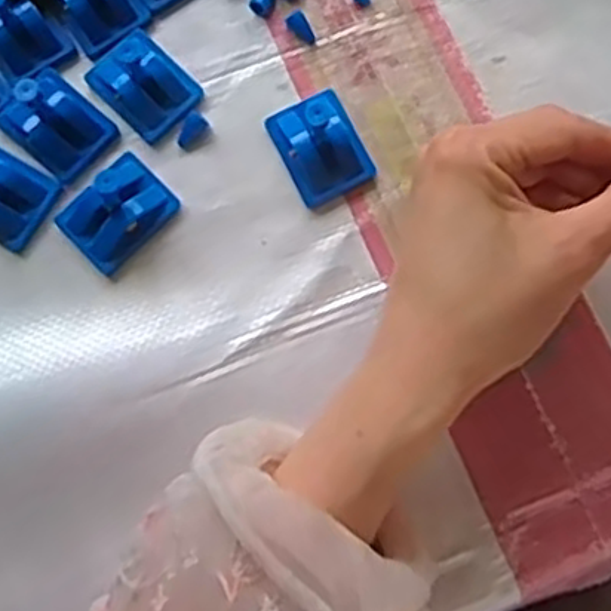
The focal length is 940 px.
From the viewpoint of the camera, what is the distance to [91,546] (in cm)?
38.3

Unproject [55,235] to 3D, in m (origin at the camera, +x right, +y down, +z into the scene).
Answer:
(-0.106, -0.031, 0.402)

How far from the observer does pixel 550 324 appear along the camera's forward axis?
1.059 ft

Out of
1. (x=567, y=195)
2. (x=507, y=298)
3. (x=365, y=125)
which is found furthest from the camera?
(x=365, y=125)

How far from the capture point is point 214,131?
40.6 centimetres

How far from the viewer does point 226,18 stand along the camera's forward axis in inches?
16.26

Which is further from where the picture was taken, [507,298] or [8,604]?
[8,604]

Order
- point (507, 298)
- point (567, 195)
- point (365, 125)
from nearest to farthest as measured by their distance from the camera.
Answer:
point (507, 298) → point (567, 195) → point (365, 125)

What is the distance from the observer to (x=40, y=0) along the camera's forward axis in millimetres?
399

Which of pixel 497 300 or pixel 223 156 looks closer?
pixel 497 300

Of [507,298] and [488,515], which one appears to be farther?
[488,515]

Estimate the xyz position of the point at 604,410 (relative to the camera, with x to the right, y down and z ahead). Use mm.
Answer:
(120, 40, 385)

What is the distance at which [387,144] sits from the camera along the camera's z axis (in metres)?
0.400

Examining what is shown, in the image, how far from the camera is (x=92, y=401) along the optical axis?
0.386 m

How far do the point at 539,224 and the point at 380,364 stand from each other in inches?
2.85

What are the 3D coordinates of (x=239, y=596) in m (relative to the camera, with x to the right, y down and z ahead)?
(-0.020, 0.086, 0.302)

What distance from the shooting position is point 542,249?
0.317m

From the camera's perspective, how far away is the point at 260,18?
41.2 cm

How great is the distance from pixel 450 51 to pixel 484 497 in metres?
0.188

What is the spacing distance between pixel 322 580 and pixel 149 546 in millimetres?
59

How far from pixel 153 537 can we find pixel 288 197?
5.91 inches

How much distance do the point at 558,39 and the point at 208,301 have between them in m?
0.194

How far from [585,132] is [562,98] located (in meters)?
0.077
